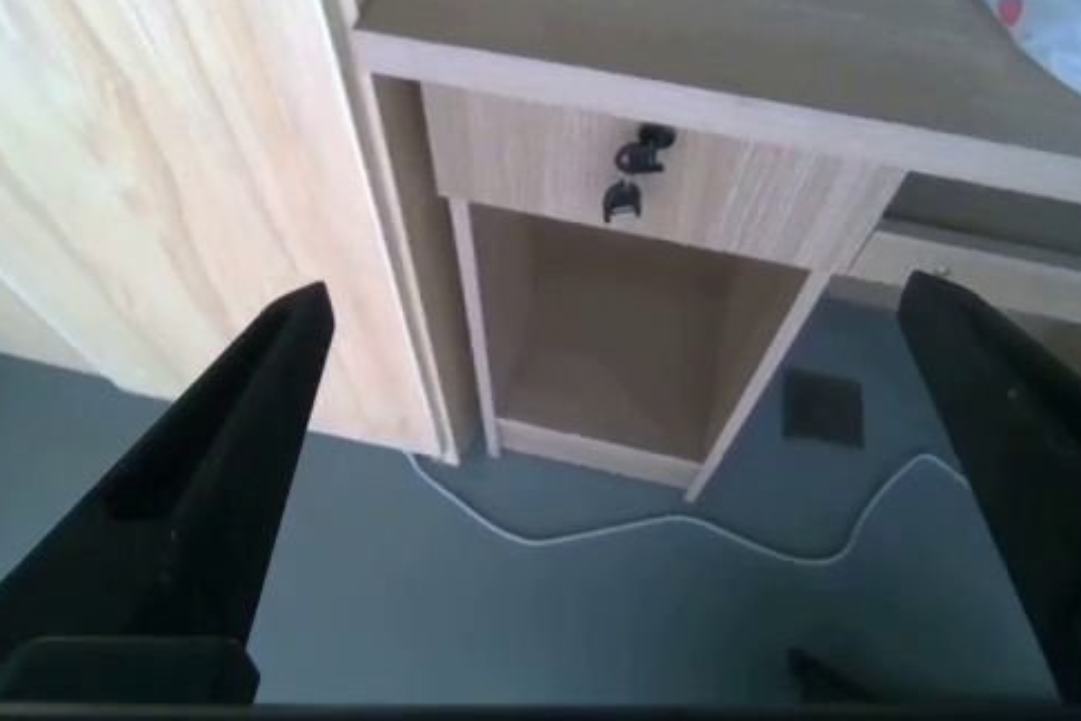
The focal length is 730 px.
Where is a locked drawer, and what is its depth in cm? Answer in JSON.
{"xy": [764, 201], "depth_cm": 45.7}
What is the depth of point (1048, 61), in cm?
37.8
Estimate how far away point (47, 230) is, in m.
0.634
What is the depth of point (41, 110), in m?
0.495
